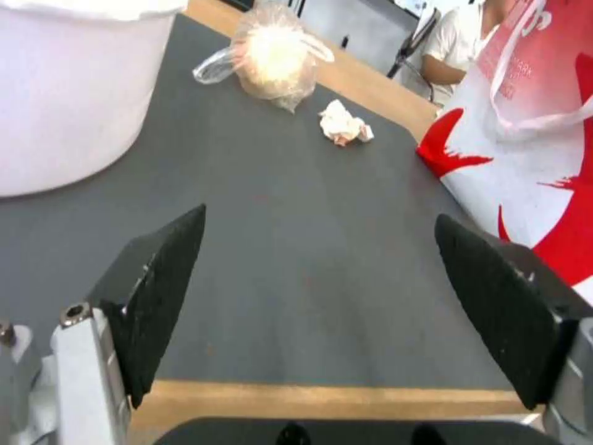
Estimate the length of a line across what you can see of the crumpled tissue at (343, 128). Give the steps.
Real span ≈ 4.4 cm
Endpoints: (333, 141), (353, 117)
Span in pixels = √((353 − 333)² + (141 − 117)²) = 31 px
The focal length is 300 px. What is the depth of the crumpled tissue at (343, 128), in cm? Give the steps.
Distance from the camera = focal length × real span ÷ span in pixels = 300 × 4.4 ÷ 31 = 42.6 cm
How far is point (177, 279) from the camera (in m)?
0.103
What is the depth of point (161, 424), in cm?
14.5
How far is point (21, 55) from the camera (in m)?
0.121
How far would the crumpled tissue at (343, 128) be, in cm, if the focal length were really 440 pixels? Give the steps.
Distance from the camera = focal length × real span ÷ span in pixels = 440 × 4.4 ÷ 31 = 62.5 cm
